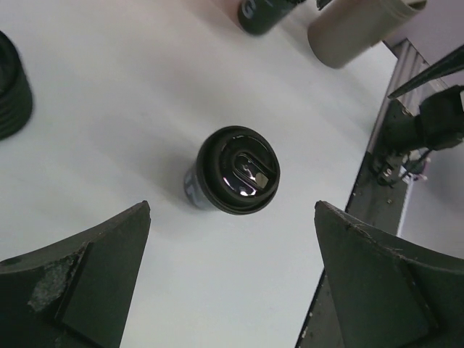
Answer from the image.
approach-axis distance from the jaw tips to the round black lid seen at column 241, row 163 (cm): 10.0
TCP lateral offset to the round black lid seen at column 241, row 163 (cm; use signs: + is right): +0.9
